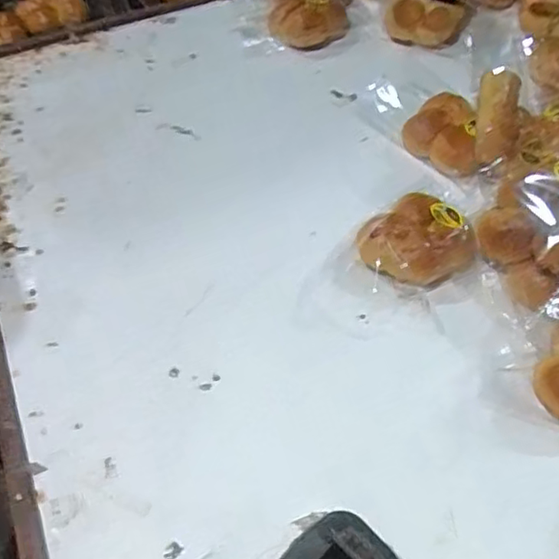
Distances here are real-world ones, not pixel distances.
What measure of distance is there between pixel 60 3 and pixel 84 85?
35.3cm

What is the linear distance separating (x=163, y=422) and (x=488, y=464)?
29.7 centimetres

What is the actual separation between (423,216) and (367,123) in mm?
205

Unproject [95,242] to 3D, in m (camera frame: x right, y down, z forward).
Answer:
(-0.216, -0.043, 0.671)

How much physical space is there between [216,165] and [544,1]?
0.572m

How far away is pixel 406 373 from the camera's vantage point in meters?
0.596

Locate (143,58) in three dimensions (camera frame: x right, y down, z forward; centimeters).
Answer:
(-21.2, -34.2, 89.2)

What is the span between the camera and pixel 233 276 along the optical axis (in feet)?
2.134

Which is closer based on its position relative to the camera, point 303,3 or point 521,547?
point 521,547

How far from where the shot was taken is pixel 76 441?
542 millimetres

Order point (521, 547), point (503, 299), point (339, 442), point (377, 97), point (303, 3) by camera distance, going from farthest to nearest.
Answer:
point (303, 3) > point (377, 97) > point (503, 299) > point (339, 442) > point (521, 547)

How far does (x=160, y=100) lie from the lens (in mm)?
827

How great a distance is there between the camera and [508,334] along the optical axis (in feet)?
1.973

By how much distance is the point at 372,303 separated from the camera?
630 mm

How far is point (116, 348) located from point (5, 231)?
0.218 meters

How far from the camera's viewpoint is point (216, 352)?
59.7 cm

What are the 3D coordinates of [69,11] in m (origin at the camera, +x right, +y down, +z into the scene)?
(-0.407, -0.518, 1.100)

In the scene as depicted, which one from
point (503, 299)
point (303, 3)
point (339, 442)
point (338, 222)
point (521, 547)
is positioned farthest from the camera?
point (303, 3)

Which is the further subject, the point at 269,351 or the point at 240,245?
the point at 240,245

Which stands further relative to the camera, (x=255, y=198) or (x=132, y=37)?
(x=132, y=37)

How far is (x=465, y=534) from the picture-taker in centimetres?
50.4

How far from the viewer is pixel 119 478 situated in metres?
0.526

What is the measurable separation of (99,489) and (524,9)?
896 mm
